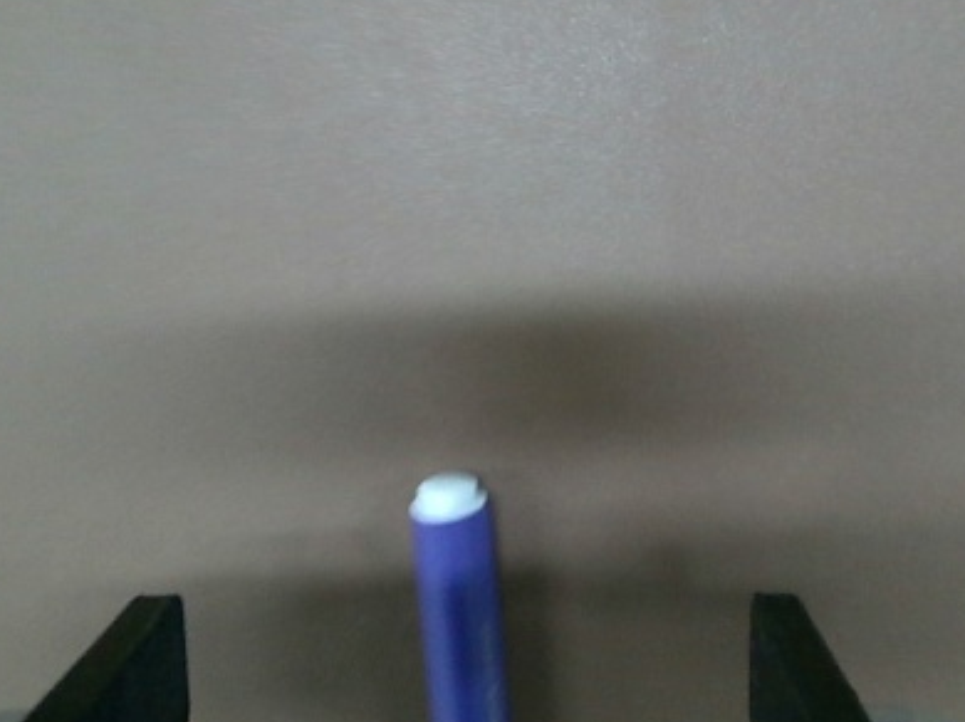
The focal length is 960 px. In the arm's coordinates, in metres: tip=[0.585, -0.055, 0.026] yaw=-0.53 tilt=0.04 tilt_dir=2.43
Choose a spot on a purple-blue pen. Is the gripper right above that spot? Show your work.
Purple-blue pen: at (454, 522)
Going straight down, the gripper lands at: (484, 557)
Gap right in the picture ≈ -0.006 m
Gap up in the picture ≈ 0.007 m
Picture right, in the arm's axes = (cos(yaw), sin(yaw)) = (cos(-0.53), sin(-0.53)) = (0.863, -0.506)
Picture up, in the arm's axes = (-sin(yaw), cos(yaw)) = (0.506, 0.863)
Move = gap right × picture right + gap up × picture up = -0.006 × (0.863, -0.506) + 0.007 × (0.506, 0.863) = (-0.002, 0.009) m
New position = tip + move = (0.585, -0.055) + (-0.002, 0.009) = (0.583, -0.046) m
Length of the move = √((-0.002)² + 0.009²) = 0.009 m
Lined up (within 0.02 m)? 0.009 < 0.02, so yes
